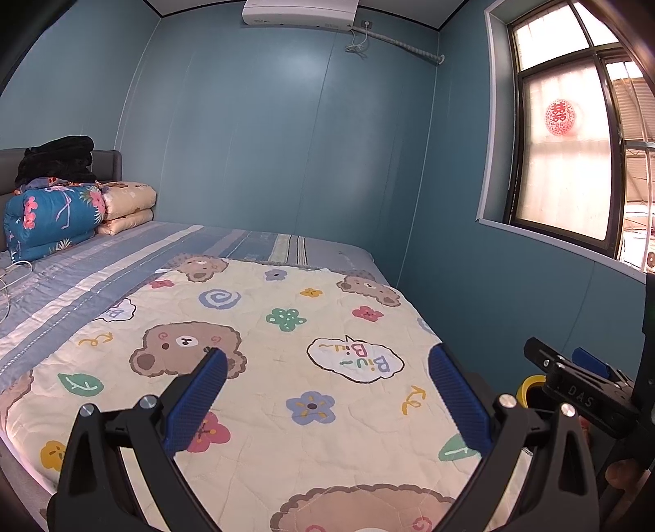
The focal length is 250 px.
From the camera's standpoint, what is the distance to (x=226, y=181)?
1693mm

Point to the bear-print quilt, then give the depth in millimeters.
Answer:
[286, 368], 441 millimeters

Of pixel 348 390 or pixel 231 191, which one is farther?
pixel 231 191

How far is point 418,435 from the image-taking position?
309 millimetres

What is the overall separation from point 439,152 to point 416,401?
1.645 m

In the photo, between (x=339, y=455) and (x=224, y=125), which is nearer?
(x=339, y=455)

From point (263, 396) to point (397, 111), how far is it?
1987 millimetres

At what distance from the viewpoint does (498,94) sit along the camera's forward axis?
808 mm

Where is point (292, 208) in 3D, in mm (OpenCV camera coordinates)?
(-253, -509, 1787)

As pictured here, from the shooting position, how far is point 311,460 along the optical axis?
260 millimetres

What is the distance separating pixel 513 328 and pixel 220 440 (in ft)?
3.085

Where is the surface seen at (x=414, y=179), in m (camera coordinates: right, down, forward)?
(0.663, -0.756, 1.732)

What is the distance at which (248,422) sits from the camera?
305mm

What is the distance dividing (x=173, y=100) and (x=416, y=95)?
78.52 inches

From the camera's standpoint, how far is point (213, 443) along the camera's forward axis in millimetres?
250

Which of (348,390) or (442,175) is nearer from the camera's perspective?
(348,390)

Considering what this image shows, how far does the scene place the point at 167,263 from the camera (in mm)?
849

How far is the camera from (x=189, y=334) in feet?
1.533
